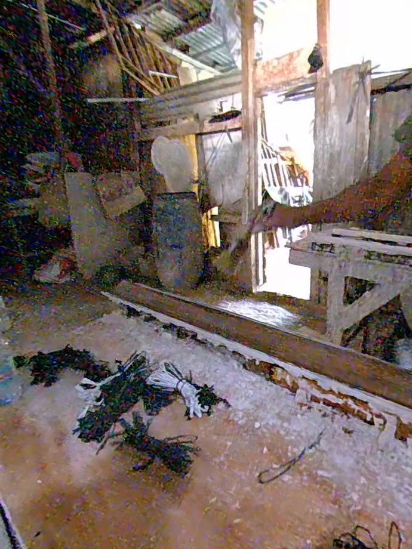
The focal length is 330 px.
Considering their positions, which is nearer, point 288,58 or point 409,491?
point 409,491

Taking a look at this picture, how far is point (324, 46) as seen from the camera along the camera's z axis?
2.147 meters

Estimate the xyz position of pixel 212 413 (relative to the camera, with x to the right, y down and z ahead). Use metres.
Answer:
(0.012, 0.248, 0.591)

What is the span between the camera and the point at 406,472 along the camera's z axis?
46.8cm

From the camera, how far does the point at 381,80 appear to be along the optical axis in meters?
1.950

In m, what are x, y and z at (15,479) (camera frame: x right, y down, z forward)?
(-0.351, 0.378, 0.611)

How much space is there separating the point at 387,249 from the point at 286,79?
170.0cm

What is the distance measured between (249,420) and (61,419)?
33.5 centimetres

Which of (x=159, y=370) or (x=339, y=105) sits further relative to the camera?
(x=339, y=105)

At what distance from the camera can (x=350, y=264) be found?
56.83 inches

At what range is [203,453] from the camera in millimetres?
497

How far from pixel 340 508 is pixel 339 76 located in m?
2.245

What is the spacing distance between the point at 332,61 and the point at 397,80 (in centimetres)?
46.2

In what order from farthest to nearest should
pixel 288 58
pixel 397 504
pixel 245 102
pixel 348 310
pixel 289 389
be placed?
pixel 245 102
pixel 288 58
pixel 348 310
pixel 289 389
pixel 397 504

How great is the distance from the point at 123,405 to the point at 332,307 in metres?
1.226

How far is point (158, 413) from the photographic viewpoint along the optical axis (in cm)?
58.1

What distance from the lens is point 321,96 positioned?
2.221 meters

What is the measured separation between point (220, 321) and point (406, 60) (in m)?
2.009

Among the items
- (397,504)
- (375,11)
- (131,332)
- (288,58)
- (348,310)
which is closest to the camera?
(397,504)

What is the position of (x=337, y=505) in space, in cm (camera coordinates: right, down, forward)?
(16.9, 29.9, 42.8)

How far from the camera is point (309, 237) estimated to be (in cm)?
163.4

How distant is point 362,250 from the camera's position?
139.6 centimetres

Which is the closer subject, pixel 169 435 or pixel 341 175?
pixel 169 435
